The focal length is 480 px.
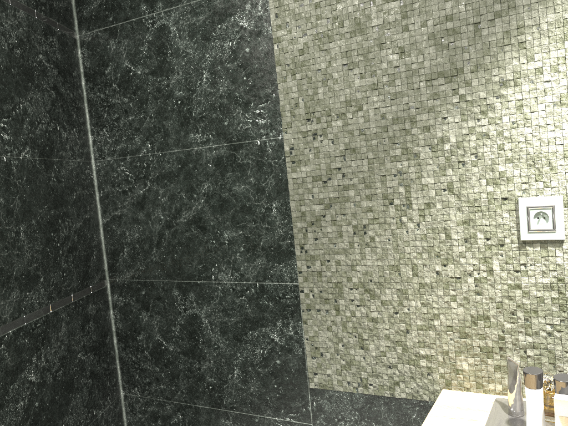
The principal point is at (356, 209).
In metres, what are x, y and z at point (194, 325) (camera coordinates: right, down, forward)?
(-0.69, 0.49, 2.06)

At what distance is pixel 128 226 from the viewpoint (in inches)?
85.3

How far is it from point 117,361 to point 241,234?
993 mm

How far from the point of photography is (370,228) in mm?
1671

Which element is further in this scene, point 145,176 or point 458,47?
point 145,176

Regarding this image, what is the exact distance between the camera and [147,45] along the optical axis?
201 cm

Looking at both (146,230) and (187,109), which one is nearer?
(187,109)

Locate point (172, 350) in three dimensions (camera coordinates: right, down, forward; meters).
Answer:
(-0.81, 0.62, 2.13)

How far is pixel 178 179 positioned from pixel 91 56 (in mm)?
725

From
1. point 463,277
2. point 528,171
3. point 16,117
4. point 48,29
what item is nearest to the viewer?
point 528,171

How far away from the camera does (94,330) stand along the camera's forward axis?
211cm

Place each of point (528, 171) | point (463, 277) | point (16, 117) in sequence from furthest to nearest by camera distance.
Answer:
point (16, 117), point (463, 277), point (528, 171)

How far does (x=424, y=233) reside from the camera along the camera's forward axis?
159cm

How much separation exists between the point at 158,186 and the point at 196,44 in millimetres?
613

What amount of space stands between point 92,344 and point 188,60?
1.27 m

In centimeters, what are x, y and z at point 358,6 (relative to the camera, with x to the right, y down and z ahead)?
(1, -67, 161)

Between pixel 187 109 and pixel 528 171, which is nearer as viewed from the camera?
pixel 528 171

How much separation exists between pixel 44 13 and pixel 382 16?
4.56 ft

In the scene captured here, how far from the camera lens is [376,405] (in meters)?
1.73

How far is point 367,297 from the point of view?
5.58 feet

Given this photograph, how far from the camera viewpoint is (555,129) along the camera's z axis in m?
1.40

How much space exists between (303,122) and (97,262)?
1.21m

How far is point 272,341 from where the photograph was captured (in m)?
1.90
